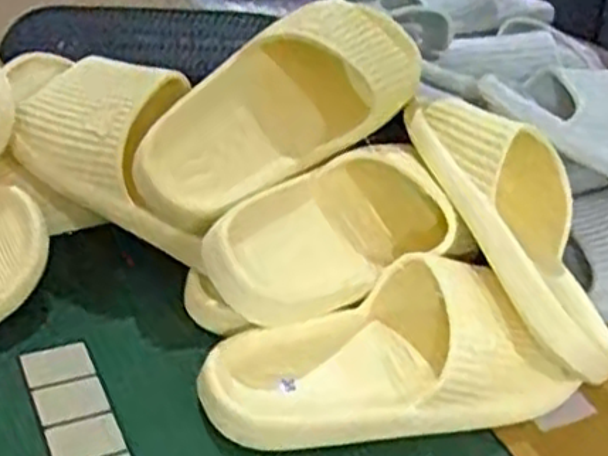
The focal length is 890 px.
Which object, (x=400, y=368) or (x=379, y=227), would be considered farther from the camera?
(x=379, y=227)

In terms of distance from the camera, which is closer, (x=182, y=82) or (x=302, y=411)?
(x=302, y=411)

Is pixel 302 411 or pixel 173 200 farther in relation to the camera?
pixel 173 200

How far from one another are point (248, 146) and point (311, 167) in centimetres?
4.5

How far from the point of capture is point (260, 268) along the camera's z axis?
1.818ft

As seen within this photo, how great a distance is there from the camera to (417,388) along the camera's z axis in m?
0.53

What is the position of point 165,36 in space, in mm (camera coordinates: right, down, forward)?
(-113, -156, 721)

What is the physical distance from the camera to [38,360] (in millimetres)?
534

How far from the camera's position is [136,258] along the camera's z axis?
1.984ft

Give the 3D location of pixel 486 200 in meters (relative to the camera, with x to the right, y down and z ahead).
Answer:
(0.117, -0.018, 0.571)

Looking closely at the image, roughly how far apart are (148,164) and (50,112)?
9.3cm

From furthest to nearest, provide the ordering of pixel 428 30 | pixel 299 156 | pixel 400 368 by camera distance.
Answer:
1. pixel 428 30
2. pixel 299 156
3. pixel 400 368

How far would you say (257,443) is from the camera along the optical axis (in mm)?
490

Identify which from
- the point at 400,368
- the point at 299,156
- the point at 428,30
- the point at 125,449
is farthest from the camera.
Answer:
the point at 428,30

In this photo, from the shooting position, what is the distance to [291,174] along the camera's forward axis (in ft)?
1.94

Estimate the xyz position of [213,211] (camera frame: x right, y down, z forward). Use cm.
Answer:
(-5.7, -1.0, 55.3)

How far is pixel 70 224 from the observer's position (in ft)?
2.06

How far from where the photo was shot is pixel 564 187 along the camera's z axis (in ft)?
1.97

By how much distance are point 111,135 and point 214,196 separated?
80 millimetres

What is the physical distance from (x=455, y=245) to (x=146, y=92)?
0.23m

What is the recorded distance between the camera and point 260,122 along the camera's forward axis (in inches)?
23.70

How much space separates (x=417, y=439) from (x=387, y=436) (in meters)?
0.02

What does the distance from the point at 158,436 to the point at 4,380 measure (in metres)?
0.10
